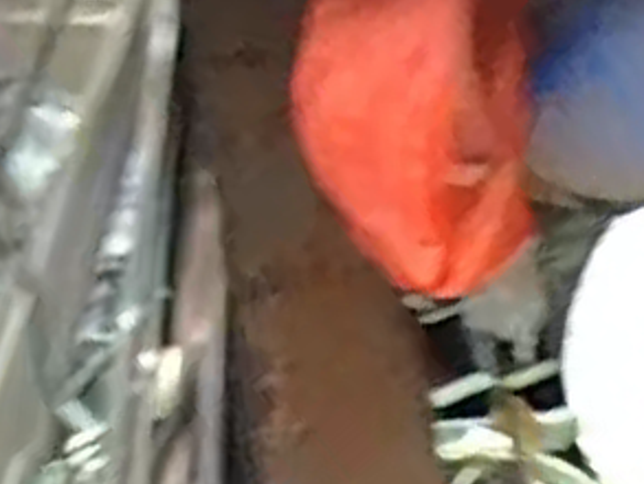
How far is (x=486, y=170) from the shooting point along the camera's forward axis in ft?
3.756

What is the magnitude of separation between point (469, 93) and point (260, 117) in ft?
0.761

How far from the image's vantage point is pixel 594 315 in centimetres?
250.2

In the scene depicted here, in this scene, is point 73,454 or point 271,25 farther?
point 73,454

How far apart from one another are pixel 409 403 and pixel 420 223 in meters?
0.311

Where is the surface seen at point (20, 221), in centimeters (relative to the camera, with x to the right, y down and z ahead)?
(-27.4, -2.0, 145.6)

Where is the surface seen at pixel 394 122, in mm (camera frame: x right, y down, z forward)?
(55, -91, 1149)

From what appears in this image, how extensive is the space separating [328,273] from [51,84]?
0.980 feet

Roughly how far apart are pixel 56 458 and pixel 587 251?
48.36 inches

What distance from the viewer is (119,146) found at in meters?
1.466

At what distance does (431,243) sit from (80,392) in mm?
462

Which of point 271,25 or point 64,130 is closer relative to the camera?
point 271,25

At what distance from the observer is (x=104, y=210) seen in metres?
1.479

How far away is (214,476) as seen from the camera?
61.21 inches

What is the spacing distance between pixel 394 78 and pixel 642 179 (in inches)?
8.22

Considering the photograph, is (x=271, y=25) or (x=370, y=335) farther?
(x=370, y=335)

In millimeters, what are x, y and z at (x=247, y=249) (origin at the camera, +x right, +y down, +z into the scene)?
(-62, 6, 1321)

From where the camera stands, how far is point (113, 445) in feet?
4.902

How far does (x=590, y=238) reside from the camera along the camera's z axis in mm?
2497

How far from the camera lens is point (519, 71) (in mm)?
1163

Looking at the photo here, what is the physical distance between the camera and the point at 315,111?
1178 millimetres
